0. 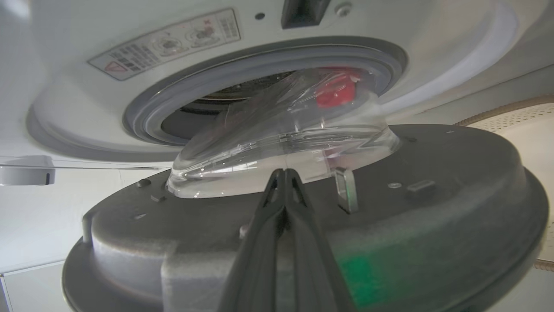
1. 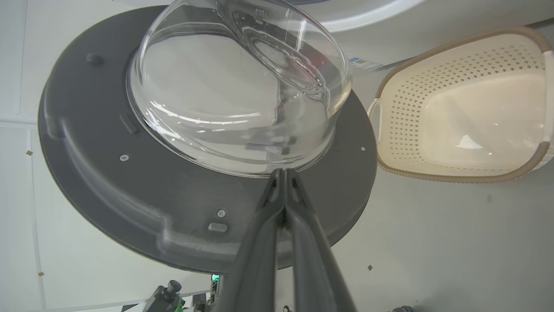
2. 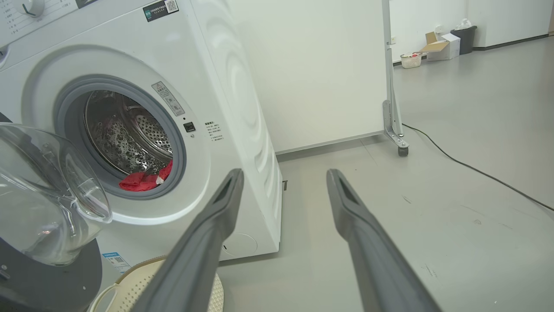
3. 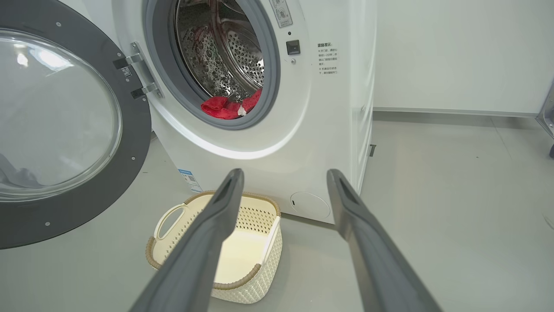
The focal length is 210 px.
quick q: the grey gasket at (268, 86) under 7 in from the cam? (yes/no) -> No.
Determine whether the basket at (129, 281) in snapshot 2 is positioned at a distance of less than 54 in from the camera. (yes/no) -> Yes.
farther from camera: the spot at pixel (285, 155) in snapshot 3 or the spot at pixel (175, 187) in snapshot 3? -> The spot at pixel (175, 187) in snapshot 3 is further.
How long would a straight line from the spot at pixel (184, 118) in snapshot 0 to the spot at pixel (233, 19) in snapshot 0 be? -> Best guess: 10.1 in.
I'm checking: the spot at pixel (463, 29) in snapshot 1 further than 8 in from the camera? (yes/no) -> Yes.
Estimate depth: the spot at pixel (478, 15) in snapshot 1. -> I'd say 11.2 in.
